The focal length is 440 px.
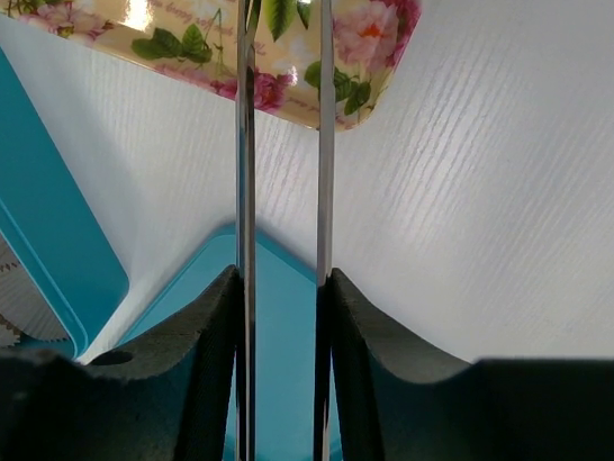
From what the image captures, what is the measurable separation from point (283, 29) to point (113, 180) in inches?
5.06

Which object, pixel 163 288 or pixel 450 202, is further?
pixel 163 288

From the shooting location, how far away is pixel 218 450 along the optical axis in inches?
3.59

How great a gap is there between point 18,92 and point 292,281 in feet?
0.60

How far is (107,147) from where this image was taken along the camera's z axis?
238mm

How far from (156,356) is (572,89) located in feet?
0.69

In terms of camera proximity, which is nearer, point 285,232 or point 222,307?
point 222,307

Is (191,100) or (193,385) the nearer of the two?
(193,385)

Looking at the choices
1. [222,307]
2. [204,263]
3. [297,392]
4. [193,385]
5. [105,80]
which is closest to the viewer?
[193,385]

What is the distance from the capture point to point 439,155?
221mm

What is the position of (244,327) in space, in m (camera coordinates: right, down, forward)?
(-0.018, 0.028, 0.128)

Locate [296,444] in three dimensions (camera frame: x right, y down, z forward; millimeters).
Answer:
(-9, 168, 347)

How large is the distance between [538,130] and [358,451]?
0.629 feet

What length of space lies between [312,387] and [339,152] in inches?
6.90

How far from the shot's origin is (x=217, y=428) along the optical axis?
0.288 feet

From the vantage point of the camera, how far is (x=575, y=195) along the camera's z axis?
0.23 m

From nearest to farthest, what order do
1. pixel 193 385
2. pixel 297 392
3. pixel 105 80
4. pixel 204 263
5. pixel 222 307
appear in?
pixel 193 385, pixel 222 307, pixel 105 80, pixel 204 263, pixel 297 392

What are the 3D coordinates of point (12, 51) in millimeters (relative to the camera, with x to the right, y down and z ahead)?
(-151, -92, 217)

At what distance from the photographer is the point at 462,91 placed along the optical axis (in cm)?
20.5

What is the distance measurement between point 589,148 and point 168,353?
219mm

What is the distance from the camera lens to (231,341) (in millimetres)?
109

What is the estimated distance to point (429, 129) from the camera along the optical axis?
216 millimetres

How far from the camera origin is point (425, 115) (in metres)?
0.21
